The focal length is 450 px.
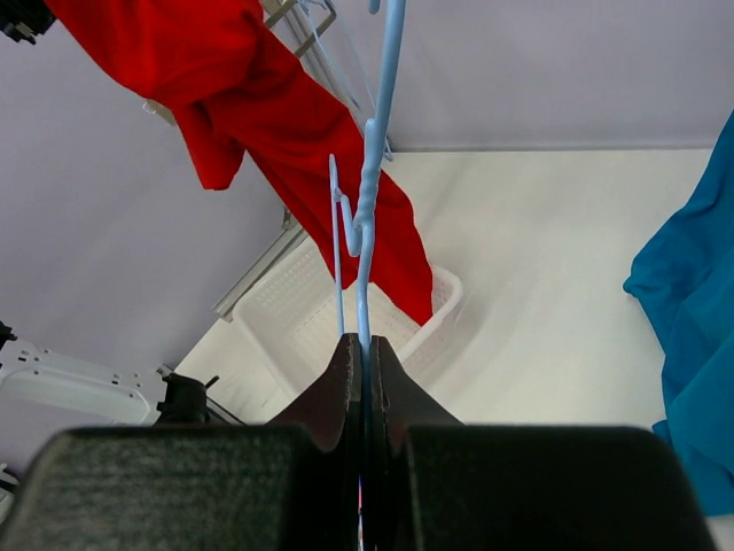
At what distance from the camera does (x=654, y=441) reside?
33 millimetres

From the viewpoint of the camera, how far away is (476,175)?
89.9 centimetres

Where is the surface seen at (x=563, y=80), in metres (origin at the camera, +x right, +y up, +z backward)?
(0.329, 0.342, -0.763)

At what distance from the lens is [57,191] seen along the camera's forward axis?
716 mm

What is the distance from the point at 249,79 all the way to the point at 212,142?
66 millimetres

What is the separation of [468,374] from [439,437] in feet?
1.98

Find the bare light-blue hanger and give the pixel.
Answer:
(365, 211)

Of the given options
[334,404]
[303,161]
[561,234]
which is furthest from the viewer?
[561,234]

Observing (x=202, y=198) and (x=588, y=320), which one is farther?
(x=202, y=198)

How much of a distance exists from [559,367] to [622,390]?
75mm

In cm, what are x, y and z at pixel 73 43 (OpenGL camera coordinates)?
(-45.8, 36.5, -68.2)

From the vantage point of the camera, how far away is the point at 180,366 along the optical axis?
915 millimetres

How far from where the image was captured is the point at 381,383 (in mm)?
95

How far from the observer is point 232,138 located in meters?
0.41

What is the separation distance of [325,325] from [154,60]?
1.753 feet

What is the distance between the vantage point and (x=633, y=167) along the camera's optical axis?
0.73 m

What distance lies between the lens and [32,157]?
68.2 cm

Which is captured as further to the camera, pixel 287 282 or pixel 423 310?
pixel 287 282
